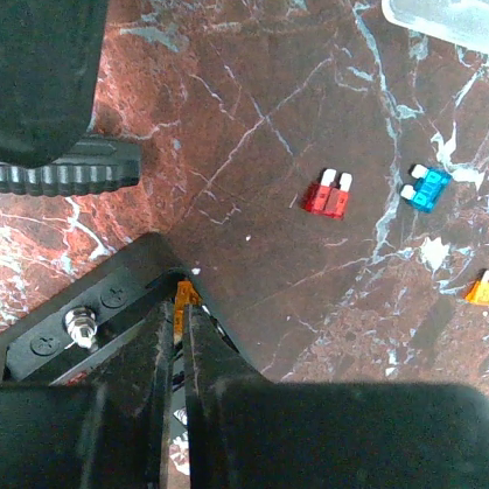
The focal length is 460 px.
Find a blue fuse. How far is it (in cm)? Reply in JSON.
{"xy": [425, 193], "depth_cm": 20.0}
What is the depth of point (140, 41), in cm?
14.4
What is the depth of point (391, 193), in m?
0.198
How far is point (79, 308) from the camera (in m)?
0.161
